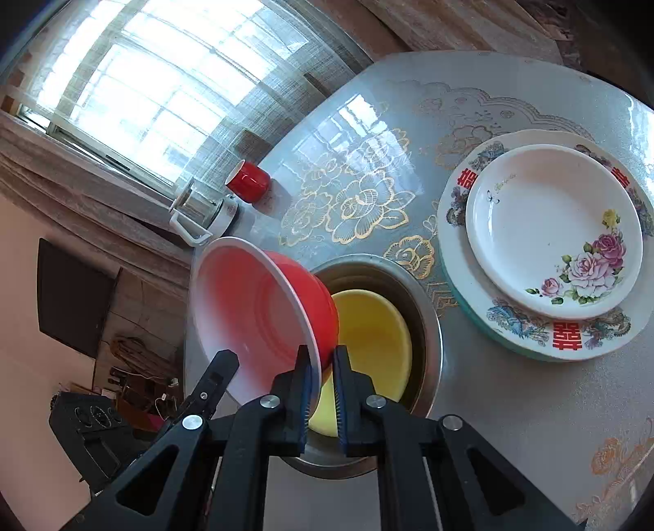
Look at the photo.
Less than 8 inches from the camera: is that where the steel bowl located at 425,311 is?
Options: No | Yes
Yes
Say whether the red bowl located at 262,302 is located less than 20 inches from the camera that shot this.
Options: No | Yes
Yes
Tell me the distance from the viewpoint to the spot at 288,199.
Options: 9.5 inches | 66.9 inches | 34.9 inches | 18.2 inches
18.2 inches
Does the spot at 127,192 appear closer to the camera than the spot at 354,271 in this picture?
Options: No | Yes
No
